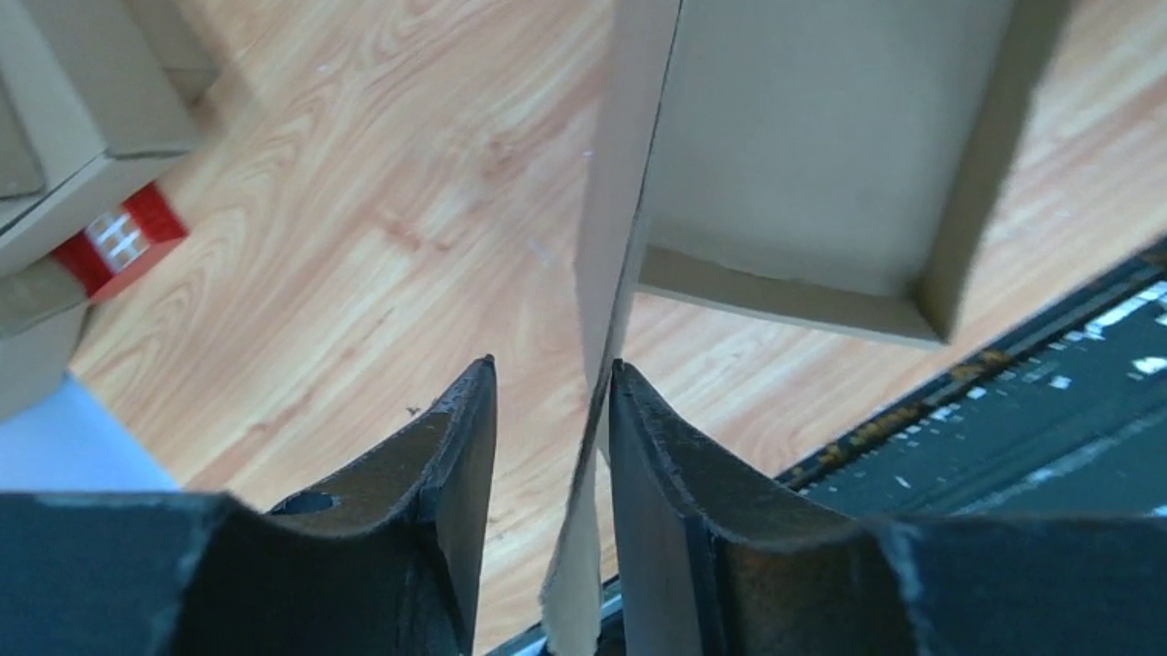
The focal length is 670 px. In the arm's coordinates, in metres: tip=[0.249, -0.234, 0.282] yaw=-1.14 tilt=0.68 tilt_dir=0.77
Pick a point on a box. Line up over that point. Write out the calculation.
Box: pixel (834, 59)
Going straight down, the gripper lands at: (671, 215)
Offset right in the picture ≈ 0.083 m
Offset up in the picture ≈ 0.090 m
Picture right, in the arm's axes = (cos(yaw), sin(yaw)) = (cos(-1.14), sin(-1.14)) = (0.418, -0.909)
Picture up, in the arm's axes = (-sin(yaw), cos(yaw)) = (0.909, 0.418)
Move = offset right × picture right + offset up × picture up = 0.083 × (0.418, -0.909) + 0.090 × (0.909, 0.418) = (0.117, -0.038) m
New position = tip + move = (0.249, -0.234) + (0.117, -0.038) = (0.366, -0.272) m
Distance to move = √(0.117² + (-0.038)²) = 0.123 m
Lined up to begin with (within 0.02 m)? 0.123 ≥ 0.02, so no
